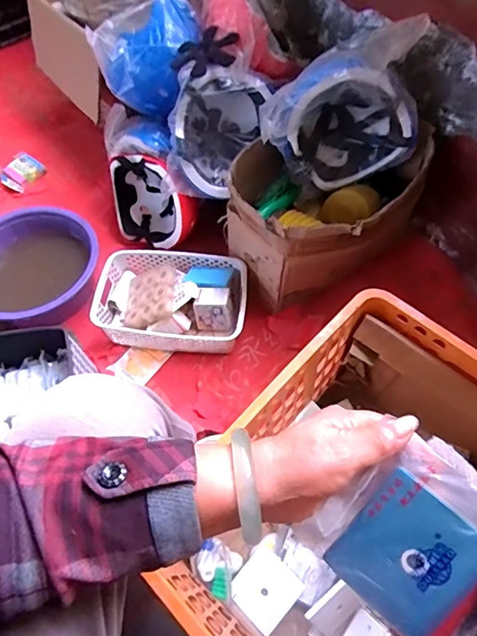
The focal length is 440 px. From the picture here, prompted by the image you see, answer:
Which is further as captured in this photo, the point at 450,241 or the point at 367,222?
the point at 450,241

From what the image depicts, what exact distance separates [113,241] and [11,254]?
0.235 meters

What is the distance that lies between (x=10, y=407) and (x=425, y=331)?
0.730m

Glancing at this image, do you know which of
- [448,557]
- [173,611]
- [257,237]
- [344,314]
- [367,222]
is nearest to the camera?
[448,557]

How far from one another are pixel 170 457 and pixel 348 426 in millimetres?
121

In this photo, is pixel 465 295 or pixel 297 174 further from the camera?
pixel 465 295

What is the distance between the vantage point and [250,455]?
295 mm

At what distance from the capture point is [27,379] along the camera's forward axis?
0.817 m

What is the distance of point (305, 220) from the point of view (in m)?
0.805

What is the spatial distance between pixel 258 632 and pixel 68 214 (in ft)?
3.023

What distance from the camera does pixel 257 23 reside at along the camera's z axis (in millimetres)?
770

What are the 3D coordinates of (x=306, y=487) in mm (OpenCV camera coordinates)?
(43, 106, 277)

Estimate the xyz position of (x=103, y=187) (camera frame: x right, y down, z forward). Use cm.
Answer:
(-33.6, -32.4, 110.4)

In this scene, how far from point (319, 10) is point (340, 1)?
56 millimetres

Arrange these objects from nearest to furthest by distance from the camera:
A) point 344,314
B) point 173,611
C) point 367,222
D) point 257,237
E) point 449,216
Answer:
point 173,611 < point 344,314 < point 367,222 < point 257,237 < point 449,216

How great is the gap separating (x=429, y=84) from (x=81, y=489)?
862 millimetres

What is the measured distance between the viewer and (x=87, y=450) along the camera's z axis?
30.5 centimetres

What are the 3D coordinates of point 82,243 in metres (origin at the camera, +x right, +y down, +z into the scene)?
(-0.380, -0.182, 1.083)

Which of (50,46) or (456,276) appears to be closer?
(456,276)

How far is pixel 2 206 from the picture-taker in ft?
3.860

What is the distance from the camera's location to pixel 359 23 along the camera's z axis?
2.690 feet

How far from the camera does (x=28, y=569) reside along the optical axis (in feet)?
0.896

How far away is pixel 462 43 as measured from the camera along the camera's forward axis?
0.700 meters
